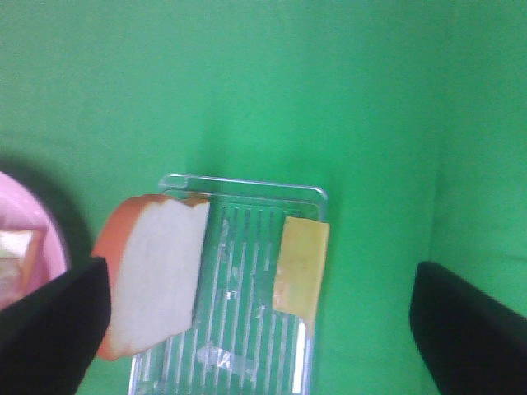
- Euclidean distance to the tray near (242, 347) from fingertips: 26.4 cm
